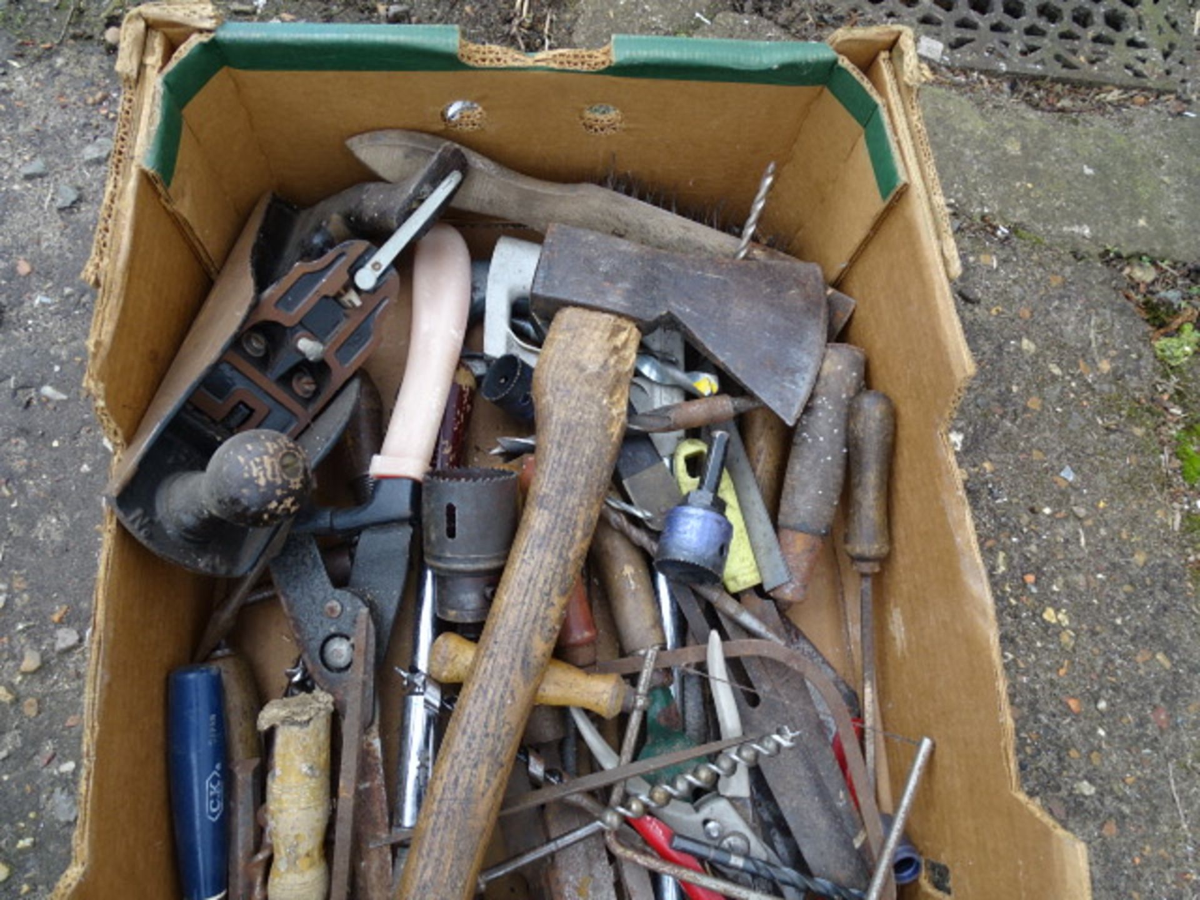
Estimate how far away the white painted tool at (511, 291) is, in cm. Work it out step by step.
Opposite edges: (512, 237), (511, 354)
Real size across the line of sight ≈ 6.7 cm
Size in pixels = √((512 − 511)² + (354 − 237)²) = 117 px
Focal length ≈ 880 px
Depth = focal length × real size ÷ size in pixels = 880 × 6.7 ÷ 117 = 50.4 cm
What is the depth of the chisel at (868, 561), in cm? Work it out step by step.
Opposite edges: (883, 393), (873, 785)
Real size across the line of sight ≈ 21.0 cm
Size in pixels = √((883 − 873)² + (785 − 393)²) = 392 px
Depth = focal length × real size ÷ size in pixels = 880 × 21.0 ÷ 392 = 47.1 cm
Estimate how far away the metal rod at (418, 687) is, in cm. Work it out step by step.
Opposite edges: (425, 567), (413, 826)
Real size across the line of sight ≈ 12.4 cm
Size in pixels = √((425 − 413)² + (826 − 567)²) = 259 px
Depth = focal length × real size ÷ size in pixels = 880 × 12.4 ÷ 259 = 42.1 cm
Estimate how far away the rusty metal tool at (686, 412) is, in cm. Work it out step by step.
Opposite edges: (627, 427), (759, 401)
Real size across the line of sight ≈ 7.0 cm
Size in pixels = √((759 − 627)² + (427 − 401)²) = 135 px
Depth = focal length × real size ÷ size in pixels = 880 × 7.0 ÷ 135 = 45.6 cm
